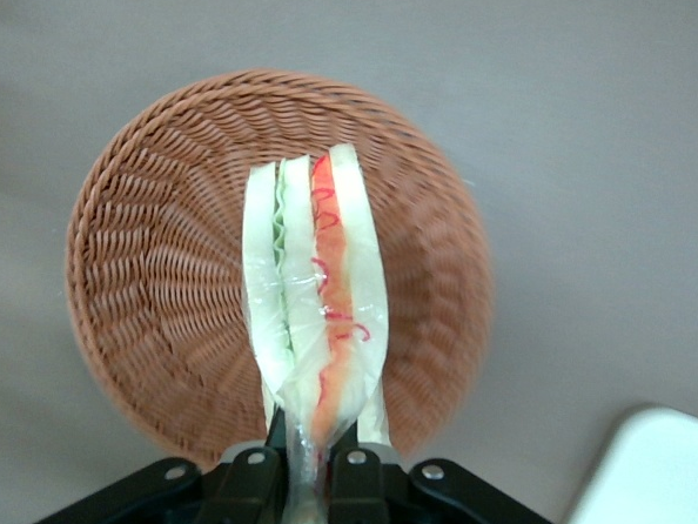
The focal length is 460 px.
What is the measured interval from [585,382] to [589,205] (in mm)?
140

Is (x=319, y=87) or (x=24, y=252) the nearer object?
(x=319, y=87)

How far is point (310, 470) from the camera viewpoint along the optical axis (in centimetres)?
13.2

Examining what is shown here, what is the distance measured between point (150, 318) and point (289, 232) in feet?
0.781

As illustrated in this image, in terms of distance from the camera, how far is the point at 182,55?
1.107 ft

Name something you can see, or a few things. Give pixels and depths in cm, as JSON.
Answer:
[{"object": "round reddish-brown wicker basket", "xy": [153, 270], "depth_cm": 35.8}, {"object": "pale triangular sandwich", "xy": [314, 328], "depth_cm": 15.4}]

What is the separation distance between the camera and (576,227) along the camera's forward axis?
1.104ft

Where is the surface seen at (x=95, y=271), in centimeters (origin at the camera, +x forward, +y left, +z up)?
(32.5, 18.1, -0.7)

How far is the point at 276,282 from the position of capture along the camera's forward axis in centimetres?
16.6

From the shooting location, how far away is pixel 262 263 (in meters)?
0.171

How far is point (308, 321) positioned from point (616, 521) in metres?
0.379

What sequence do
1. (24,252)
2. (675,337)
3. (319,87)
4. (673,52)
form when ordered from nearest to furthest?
(319,87), (673,52), (675,337), (24,252)

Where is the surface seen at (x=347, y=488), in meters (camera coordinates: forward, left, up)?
(0.101, 0.000, -0.051)

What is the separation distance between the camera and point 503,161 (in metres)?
0.333

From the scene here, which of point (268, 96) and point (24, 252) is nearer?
point (268, 96)

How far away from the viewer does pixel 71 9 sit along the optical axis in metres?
0.338

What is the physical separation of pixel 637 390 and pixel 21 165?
518mm

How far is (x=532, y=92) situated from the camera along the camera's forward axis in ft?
1.060
